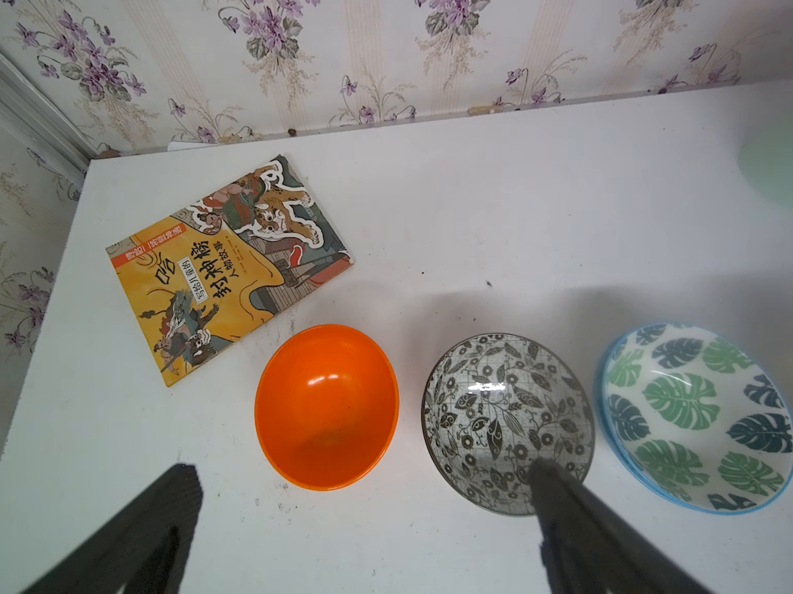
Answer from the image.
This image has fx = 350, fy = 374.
Should the TCP slide left or right to align with the orange bowl at <327, 405>? Answer: Left.
Left or right of the claw is the black-white leaf bowl at <508, 416>? Answer: Right.
Determine if the end effector, advanced 10 cm along its pointing direction, would still be short of the illustrated book. Answer: Yep.
What is the forward (approach-axis) distance from the jaw tips to the black-white leaf bowl at <508, 416>? A rough figure will do. Answer: 15 cm.
What direction, left or right, puts the gripper in line with the illustrated book? Answer: Left.
